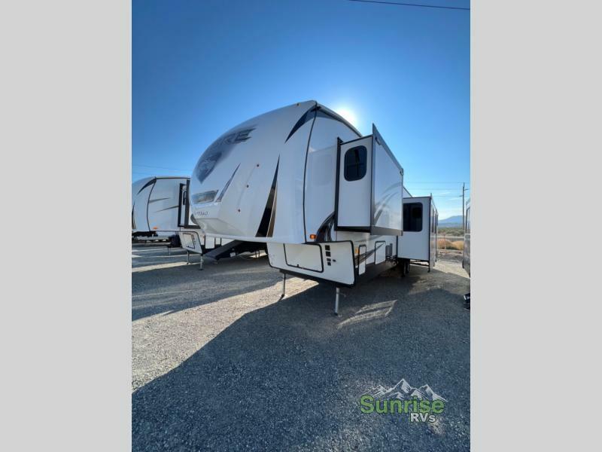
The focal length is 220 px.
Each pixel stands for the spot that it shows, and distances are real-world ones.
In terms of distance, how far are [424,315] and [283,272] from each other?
8.05ft

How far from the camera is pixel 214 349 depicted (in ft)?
8.45

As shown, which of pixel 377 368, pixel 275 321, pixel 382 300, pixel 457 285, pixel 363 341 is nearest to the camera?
pixel 377 368

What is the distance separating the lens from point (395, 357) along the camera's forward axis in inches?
96.1

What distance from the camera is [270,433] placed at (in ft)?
5.08

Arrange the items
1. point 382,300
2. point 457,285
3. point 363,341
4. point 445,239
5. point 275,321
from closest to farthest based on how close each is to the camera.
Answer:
point 363,341
point 275,321
point 382,300
point 457,285
point 445,239

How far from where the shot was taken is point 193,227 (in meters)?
6.88

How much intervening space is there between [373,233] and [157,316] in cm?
347

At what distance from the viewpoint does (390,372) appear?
2.20 meters

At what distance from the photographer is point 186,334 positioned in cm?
289

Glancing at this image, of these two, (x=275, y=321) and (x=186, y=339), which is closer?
(x=186, y=339)

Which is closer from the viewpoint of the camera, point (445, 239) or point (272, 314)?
point (272, 314)

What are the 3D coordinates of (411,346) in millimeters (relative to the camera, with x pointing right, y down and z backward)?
(1326, 1443, -2656)

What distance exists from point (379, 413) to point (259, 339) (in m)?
1.55

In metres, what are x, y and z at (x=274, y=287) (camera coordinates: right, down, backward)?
(-0.61, 1.40, -5.09)

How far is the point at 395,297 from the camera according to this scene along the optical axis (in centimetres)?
444

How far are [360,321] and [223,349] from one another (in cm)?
195

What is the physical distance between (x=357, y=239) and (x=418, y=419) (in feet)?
6.75

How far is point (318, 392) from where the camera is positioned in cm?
193

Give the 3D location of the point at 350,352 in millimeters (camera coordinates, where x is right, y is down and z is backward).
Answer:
(562, 1437, -2535)

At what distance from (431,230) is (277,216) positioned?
4.75 m

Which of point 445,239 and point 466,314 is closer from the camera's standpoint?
point 466,314

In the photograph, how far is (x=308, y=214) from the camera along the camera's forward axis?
273 cm
